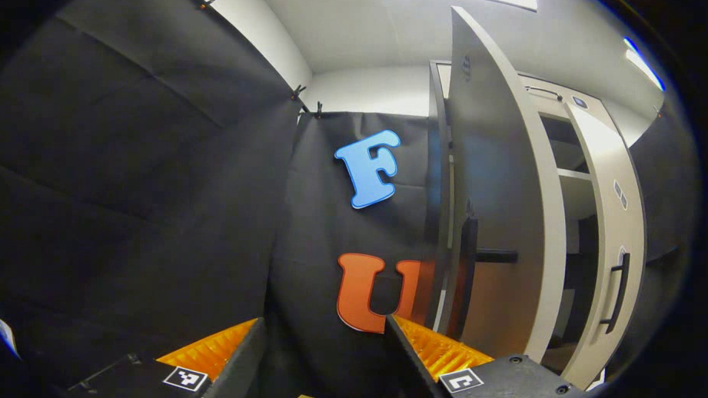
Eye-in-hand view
Query: Estimate depth: point (407, 223). Reply in plain English.
Result: Seen from the camera, point (407, 223) lies at a depth of 89.4 centimetres.
Query: How much distance separates the camera from point (317, 342)? Reply in plain English.
Result: In this image, the depth of point (317, 342) is roughly 71.0 centimetres.
Query: How far off is point (155, 71) from whoever took this picture? Reply in plain English.
Result: From where the picture was taken, point (155, 71) is about 35.5 centimetres away.
Query: Please determine whether point (196, 230) is closer to the camera than point (355, 296).
Result: yes
Query: Not the pixel distance, the real one: how far is point (196, 230) from point (232, 138)? Reply in plain English.
Result: The estimated distance from point (232, 138) to point (196, 230) is 33.2 centimetres.
Query: depth from camera for point (232, 138)
Reply in plain English.
Result: The image puts point (232, 138) at a depth of 66.7 centimetres.
